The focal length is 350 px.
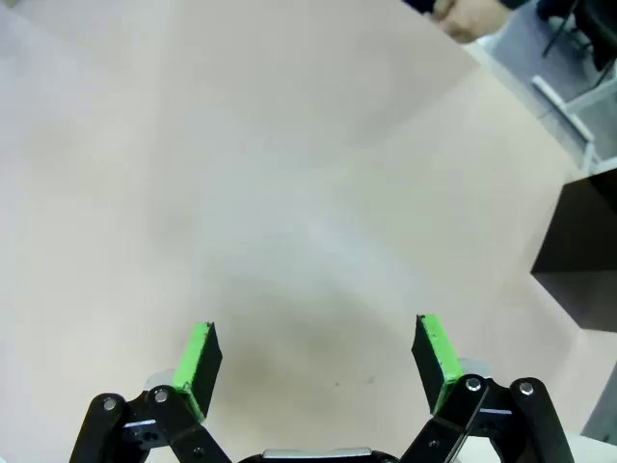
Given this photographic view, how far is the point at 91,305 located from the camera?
0.735ft

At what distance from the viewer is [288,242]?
250mm

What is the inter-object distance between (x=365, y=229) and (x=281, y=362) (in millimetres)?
115

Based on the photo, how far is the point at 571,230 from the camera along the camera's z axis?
0.838 ft

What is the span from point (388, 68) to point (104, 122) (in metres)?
0.24

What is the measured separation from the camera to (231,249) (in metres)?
0.24

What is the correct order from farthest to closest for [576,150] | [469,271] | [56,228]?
[576,150] > [469,271] > [56,228]

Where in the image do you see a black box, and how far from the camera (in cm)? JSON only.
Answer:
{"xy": [578, 261], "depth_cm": 22.5}

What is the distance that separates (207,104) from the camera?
0.822ft

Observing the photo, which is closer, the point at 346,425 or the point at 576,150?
the point at 346,425

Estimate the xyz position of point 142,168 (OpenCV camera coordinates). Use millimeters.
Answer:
(-124, -53, 239)

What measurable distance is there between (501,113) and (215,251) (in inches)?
11.39

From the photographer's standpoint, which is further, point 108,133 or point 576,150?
point 576,150

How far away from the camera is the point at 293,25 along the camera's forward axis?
0.27 m

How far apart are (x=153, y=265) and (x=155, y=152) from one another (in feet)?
0.28

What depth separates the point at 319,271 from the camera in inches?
9.91

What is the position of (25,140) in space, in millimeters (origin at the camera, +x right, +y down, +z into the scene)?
(-245, -85, 224)

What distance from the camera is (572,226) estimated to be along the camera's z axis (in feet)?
0.84
